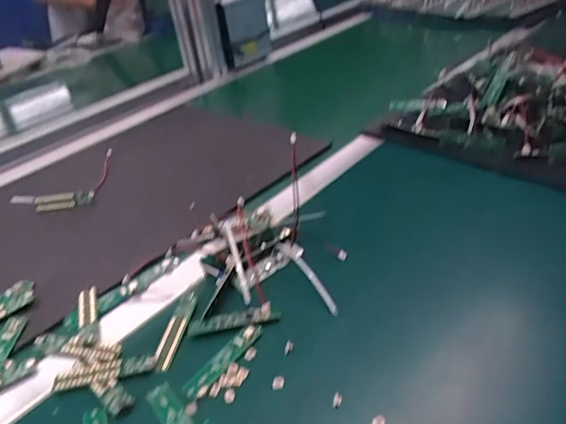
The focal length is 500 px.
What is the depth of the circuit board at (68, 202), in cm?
67.3
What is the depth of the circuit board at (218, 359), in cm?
42.4
